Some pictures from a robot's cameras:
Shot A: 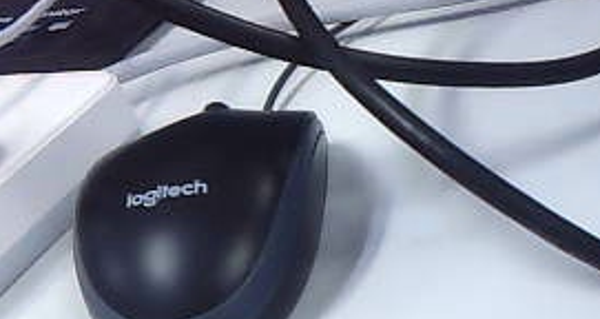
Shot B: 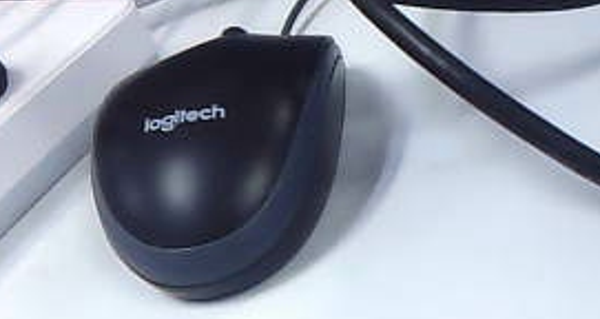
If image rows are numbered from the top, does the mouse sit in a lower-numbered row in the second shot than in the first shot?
Yes.

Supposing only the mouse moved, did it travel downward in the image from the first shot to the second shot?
No.

